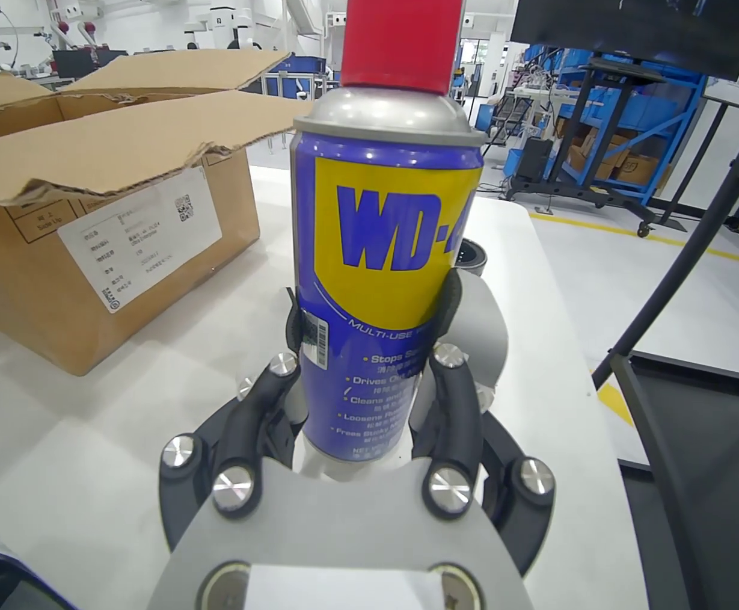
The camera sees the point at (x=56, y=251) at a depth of 0.158 m.
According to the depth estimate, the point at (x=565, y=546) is 0.149 m from the camera.
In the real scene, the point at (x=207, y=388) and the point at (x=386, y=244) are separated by 0.188 m, point to point.
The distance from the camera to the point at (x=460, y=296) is 0.094 m.
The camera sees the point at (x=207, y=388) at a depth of 0.202 m.
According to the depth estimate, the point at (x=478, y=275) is 0.224 m from the camera.
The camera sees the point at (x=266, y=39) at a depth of 4.195 m.
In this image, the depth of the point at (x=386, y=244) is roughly 0.083 m.
